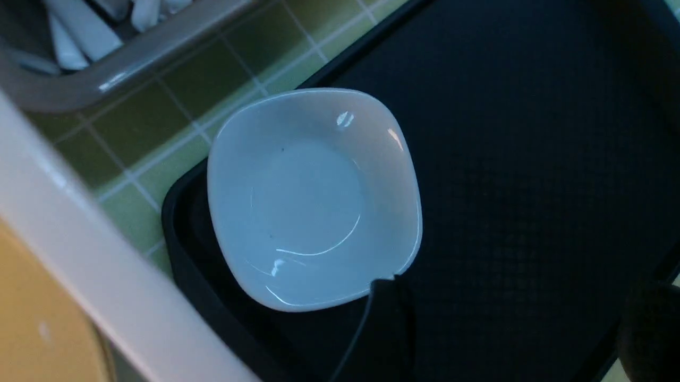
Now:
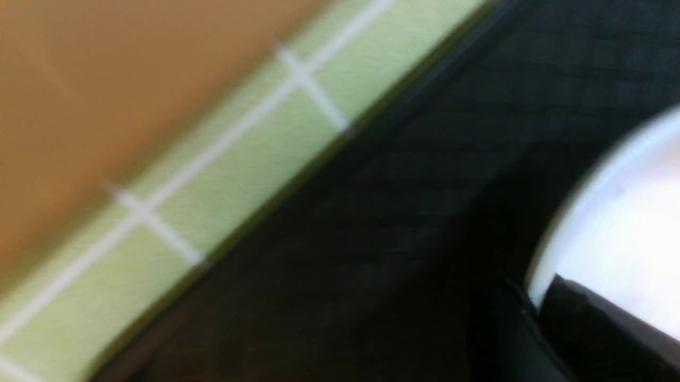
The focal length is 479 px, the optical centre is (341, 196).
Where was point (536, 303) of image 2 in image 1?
on the gripper
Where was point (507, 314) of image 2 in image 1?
on the gripper
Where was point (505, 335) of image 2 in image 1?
on the gripper
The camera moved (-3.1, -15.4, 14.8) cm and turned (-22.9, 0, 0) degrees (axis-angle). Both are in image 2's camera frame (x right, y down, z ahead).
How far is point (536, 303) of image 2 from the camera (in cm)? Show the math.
Same point in image 1: it moves with the camera, so can't triangulate
Depth by eye ≈ 10.4 cm
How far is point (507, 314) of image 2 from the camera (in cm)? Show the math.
Same point in image 1: it moves with the camera, so can't triangulate
Depth by eye ≈ 9.9 cm
